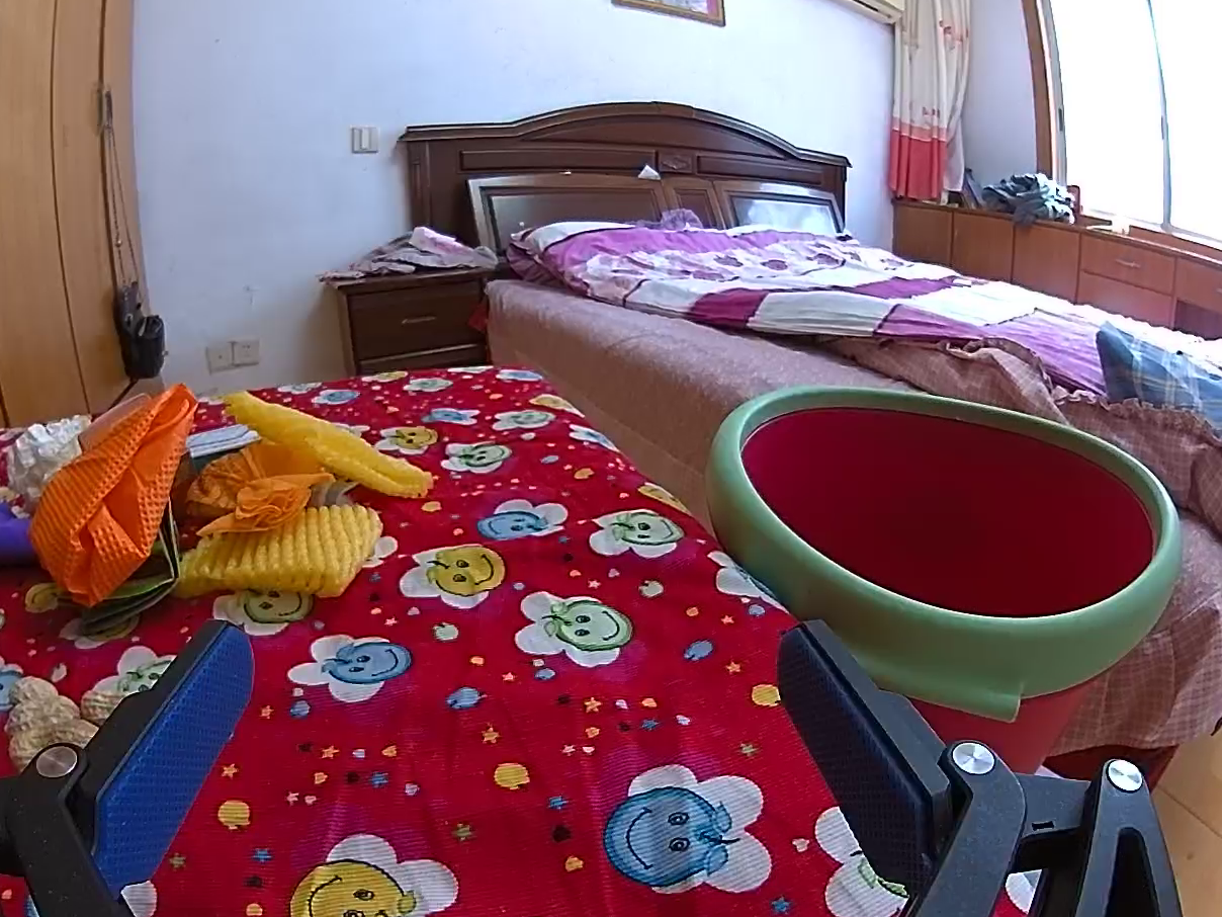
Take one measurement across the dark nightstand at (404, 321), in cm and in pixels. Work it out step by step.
Actual size ≈ 38.6 cm
Edge pixels: (342, 327), (473, 315)
Size in pixels = √((473 - 342)² + (327 - 315)²) = 132 px
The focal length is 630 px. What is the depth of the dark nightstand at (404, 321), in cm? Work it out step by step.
Distance from the camera = focal length · actual size / size in pixels = 630 · 38.6 / 132 = 184.2 cm
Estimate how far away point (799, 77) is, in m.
2.37
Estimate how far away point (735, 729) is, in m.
0.15
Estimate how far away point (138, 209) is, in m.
1.62
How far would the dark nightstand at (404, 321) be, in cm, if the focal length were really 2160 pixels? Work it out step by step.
Distance from the camera = focal length · actual size / size in pixels = 2160 · 38.6 / 132 = 631.6 cm
